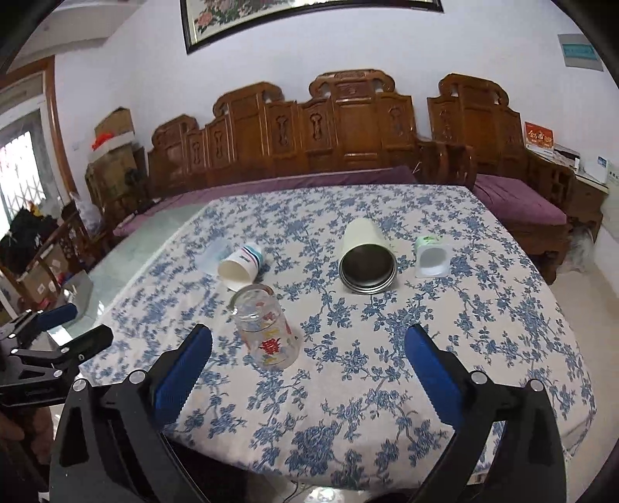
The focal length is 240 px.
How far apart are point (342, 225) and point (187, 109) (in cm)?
170.2

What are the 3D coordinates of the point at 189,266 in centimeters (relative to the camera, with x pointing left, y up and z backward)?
(28.4, -1.4, -52.4)

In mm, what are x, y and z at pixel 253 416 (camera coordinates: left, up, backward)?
(64, -183, -233)

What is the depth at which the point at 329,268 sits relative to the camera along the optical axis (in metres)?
0.44

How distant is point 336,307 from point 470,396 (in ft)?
1.00

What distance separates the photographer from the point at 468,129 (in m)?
1.03

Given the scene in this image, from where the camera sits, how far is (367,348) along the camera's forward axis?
0.29 meters

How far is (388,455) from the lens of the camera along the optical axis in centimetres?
17.2

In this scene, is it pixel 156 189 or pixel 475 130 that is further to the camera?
pixel 156 189

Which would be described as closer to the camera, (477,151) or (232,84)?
(477,151)

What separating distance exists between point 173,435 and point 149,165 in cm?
220.7

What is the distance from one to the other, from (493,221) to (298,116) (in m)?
1.25

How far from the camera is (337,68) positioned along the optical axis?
42.88 inches

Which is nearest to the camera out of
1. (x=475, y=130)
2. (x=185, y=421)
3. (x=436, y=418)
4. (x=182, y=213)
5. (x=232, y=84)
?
(x=436, y=418)

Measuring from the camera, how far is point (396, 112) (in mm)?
1129

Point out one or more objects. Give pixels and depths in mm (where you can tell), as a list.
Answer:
- paper cup (240, 267): 397 mm
- floral-clothed worktop (464, 328): 277 mm
- clear glass cup (266, 328)

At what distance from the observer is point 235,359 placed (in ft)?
1.00

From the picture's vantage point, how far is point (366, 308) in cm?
34.7
